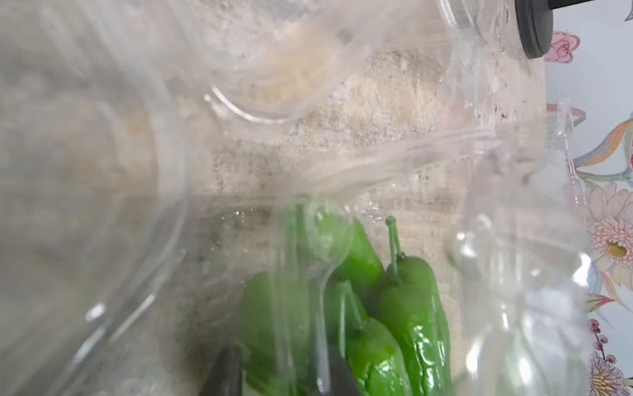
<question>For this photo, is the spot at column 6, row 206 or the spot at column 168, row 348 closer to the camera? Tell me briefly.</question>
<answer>The spot at column 6, row 206 is the nearer one.</answer>
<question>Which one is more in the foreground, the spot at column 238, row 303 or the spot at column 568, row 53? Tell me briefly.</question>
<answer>The spot at column 238, row 303.</answer>
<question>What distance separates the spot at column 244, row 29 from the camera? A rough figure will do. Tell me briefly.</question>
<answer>The spot at column 244, row 29 sits about 13 centimeters away.</answer>
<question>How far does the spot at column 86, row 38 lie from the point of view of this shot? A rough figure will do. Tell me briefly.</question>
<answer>Maybe 9 centimeters.</answer>
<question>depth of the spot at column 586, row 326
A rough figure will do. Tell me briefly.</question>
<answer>The spot at column 586, row 326 sits about 63 centimeters away.</answer>
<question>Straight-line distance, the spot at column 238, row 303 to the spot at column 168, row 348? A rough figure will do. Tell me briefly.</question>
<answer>My estimate is 3 centimeters.</answer>
